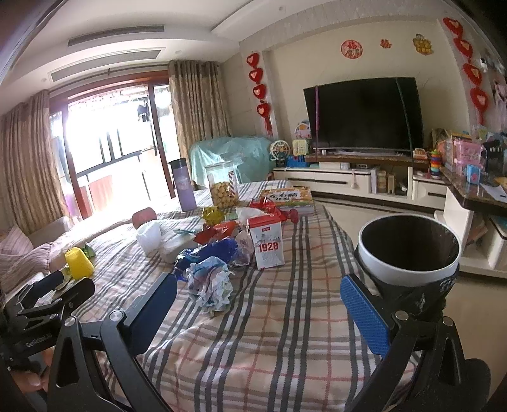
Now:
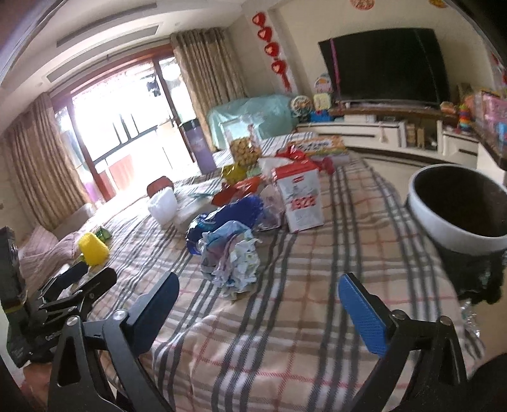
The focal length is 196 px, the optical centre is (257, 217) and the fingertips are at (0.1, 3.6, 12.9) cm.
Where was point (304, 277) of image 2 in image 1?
[266, 301]
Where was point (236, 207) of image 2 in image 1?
[217, 246]
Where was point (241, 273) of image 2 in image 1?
[219, 296]
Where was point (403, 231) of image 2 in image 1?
[347, 270]
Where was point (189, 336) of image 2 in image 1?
[177, 341]
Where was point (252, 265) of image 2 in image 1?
[227, 290]
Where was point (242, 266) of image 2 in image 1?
[220, 290]
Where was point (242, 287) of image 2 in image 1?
[218, 307]
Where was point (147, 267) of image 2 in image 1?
[134, 287]
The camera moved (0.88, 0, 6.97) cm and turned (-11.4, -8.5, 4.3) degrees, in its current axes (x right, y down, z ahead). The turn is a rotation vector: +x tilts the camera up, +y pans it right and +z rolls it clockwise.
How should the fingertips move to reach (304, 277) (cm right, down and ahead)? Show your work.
Match in image 1: (266, 301)
Lens distortion: too large to triangulate
Estimated depth ~ 18.8 cm
Right of the camera ~ 4.8 cm
Down from the camera ~ 6.0 cm
From the fingertips = (right, down, depth) - fingertips = (4.8, 6.0, 18.8) - (0.1, 3.6, 12.9) = (4.7, 2.4, 5.9) cm
If I closed now, would that point be between the fingertips? no
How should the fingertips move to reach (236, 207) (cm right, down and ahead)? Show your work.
Match in image 1: (217, 246)
Lens distortion: too large to triangulate
Estimated depth ~ 23.3 cm
Right of the camera = (x - centre x) * depth / focal length = (236 - 257) * 23.3 / 196 = -2.5 cm
Down from the camera = (y - centre y) * depth / focal length = (207 - 217) * 23.3 / 196 = -1.2 cm
From the fingertips = (right, down, depth) - fingertips = (-2.5, -1.2, 23.3) - (0.1, 3.6, 12.9) = (-2.6, -4.8, 10.4) cm
If I closed now, would that point be between the fingertips? no
